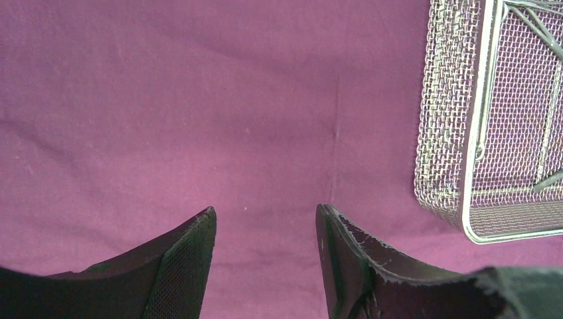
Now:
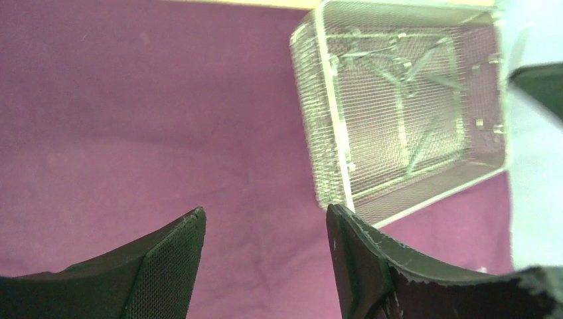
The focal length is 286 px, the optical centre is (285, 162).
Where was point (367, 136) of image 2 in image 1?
[498, 121]
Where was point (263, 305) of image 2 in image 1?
[313, 289]
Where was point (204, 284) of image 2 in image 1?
[253, 244]
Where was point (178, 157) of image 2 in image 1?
[259, 85]
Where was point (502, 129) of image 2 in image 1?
out of view
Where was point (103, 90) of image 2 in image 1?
out of view
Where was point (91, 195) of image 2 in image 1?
[156, 103]
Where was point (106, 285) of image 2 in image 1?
on the gripper
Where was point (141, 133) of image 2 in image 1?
[224, 44]
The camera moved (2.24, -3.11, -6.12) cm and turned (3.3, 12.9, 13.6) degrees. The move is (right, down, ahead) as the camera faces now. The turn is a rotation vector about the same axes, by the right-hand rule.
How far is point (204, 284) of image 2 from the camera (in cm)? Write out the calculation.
Match in image 1: (253, 244)
Lens distortion: small
With the camera's turn undone = (253, 244) rotated by (-3.3, -12.9, -13.6) degrees = (208, 280)
Parallax in x = 208 - 204 = 4 px, too small to triangulate
Depth ≈ 29.2 cm
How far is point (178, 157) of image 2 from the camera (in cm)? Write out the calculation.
Match in image 1: (259, 85)
Lens distortion: small
With the camera's turn undone = (259, 85) rotated by (-3.3, -12.9, -13.6) degrees = (176, 115)
Parallax in y = 115 - 157 = -42 px
Pixels from centre = 115 - 162 = -47 px
Depth = (focal length · move down - pixels from centre · move ahead) / parallax = (286 · (-3.11) - (-47) · (-6.12)) / (-42) = (-889.46 - 287.64) / (-42) = -1177.1 / (-42) = 28.0 cm
